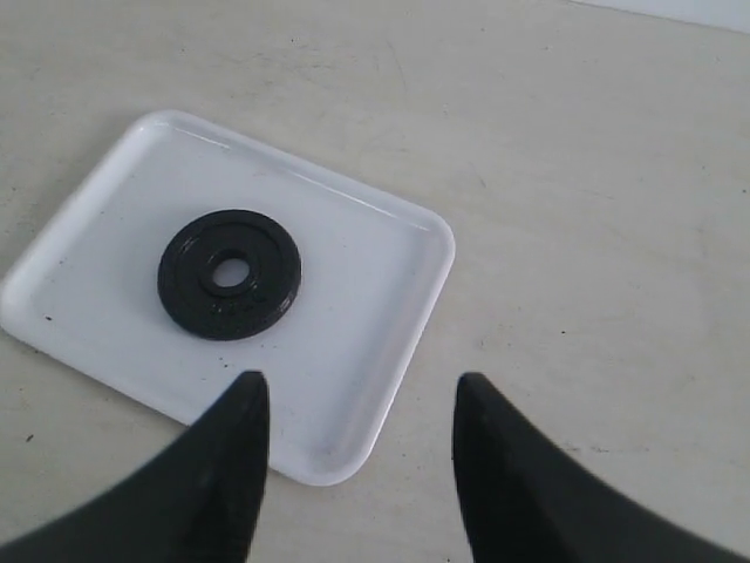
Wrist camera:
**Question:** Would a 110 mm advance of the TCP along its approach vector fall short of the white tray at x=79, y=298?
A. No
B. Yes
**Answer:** B

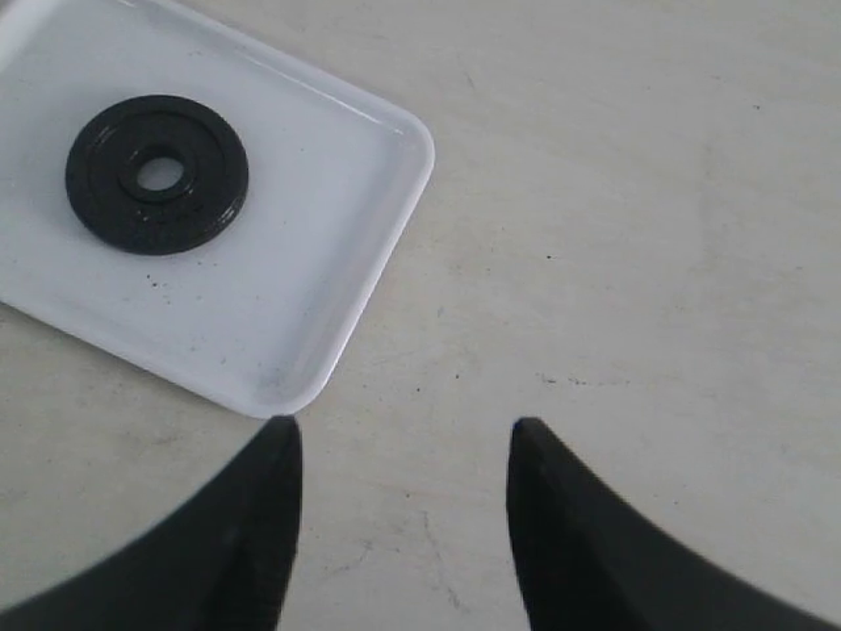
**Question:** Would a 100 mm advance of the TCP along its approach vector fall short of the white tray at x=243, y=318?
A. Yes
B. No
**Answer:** A

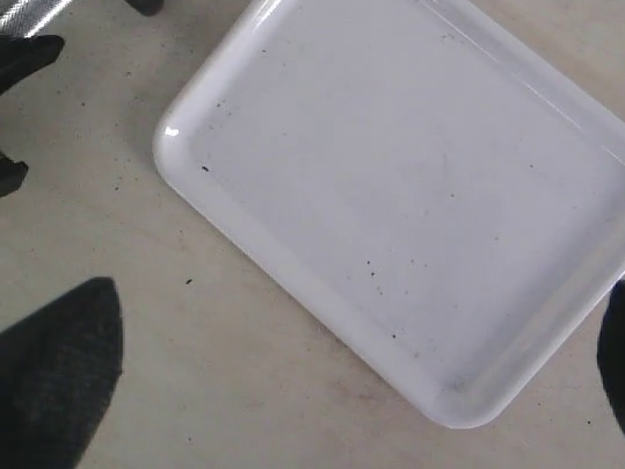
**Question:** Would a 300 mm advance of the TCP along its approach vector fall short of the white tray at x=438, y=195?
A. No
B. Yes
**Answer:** A

